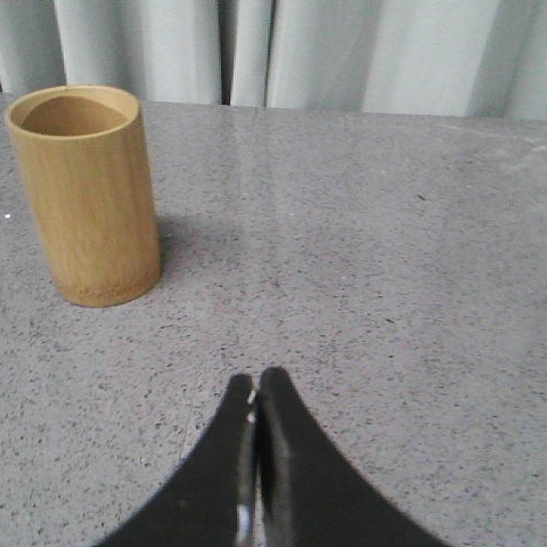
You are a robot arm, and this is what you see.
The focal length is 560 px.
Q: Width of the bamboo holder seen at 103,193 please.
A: around 2.9 inches
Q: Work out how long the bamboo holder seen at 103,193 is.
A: around 5.8 inches
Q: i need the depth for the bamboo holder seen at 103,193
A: around 13.0 inches
